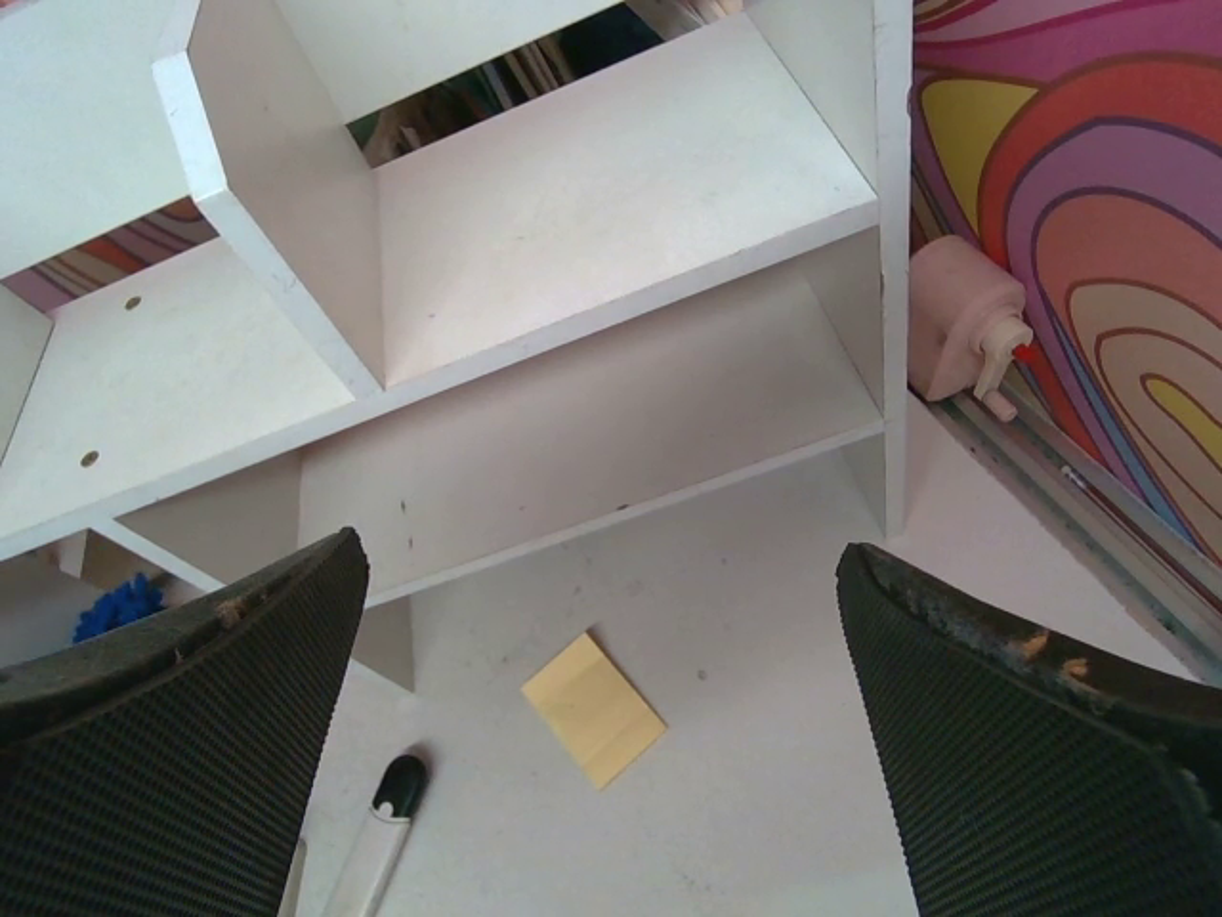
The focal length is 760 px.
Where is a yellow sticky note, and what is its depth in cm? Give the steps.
Position in the image: (587, 702)
Opposite edges: (550, 663), (633, 759)
Apparent size = √((633 - 550)² + (759 - 663)²) = 127 px
Real size ≈ 7.5 cm
Depth = focal length · real size / apparent size = 760 · 7.5 / 127 = 44.9 cm
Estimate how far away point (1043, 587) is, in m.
0.404
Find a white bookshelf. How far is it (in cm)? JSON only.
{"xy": [621, 300], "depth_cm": 26.0}
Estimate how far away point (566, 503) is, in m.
0.377
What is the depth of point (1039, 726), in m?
0.082
